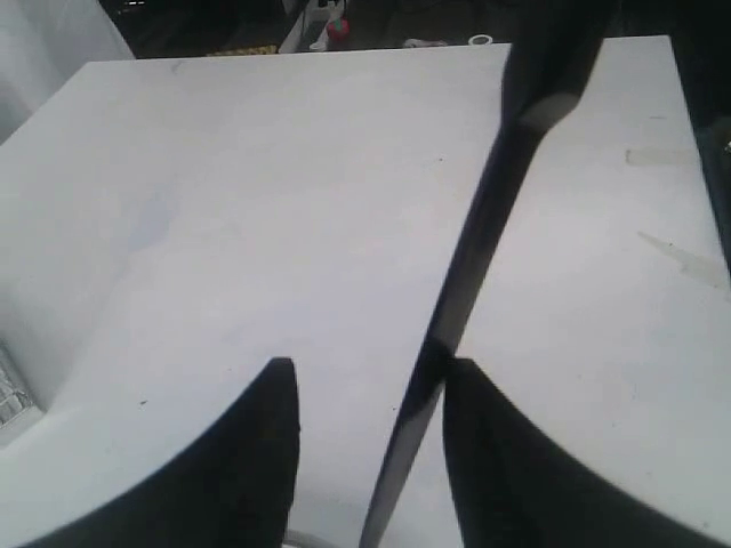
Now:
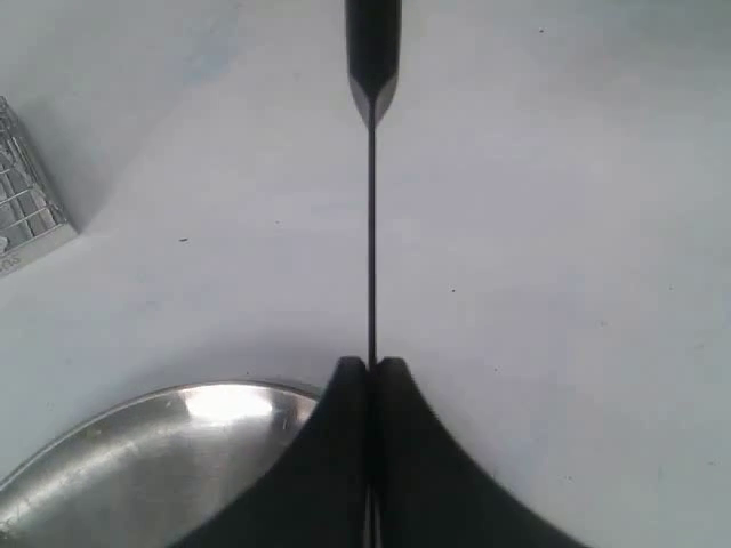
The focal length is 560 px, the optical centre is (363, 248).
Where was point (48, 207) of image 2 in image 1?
[15, 394]
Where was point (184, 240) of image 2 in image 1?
[143, 402]
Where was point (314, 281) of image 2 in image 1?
hidden
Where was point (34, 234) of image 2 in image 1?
[3, 422]
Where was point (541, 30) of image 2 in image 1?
[441, 158]
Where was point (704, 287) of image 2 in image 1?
[604, 370]
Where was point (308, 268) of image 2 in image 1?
hidden
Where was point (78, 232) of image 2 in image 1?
[44, 412]
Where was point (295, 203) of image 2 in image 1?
[243, 350]
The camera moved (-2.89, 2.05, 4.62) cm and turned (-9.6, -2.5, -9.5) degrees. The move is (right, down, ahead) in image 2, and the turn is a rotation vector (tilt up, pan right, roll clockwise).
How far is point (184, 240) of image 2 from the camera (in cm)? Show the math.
Match in image 1: (143, 402)
Lens distortion: small
Without the rotation = (143, 402) rotated by (9.6, 2.5, 9.5) degrees = (162, 269)
Parallax in y = 269 - 240 = 29 px
Pixels from centre = 269 - 248 = 21 px
Depth = (focal length * move down - pixels from centre * move ahead) / parallax = (560 * 2.05 - 21 * 4.62) / 29 = (1148 - 97.02) / 29 = 1050.98 / 29 = 36.2 cm
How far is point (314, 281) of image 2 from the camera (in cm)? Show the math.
Match in image 1: hidden, so can't triangulate
Estimated depth: about 33.3 cm
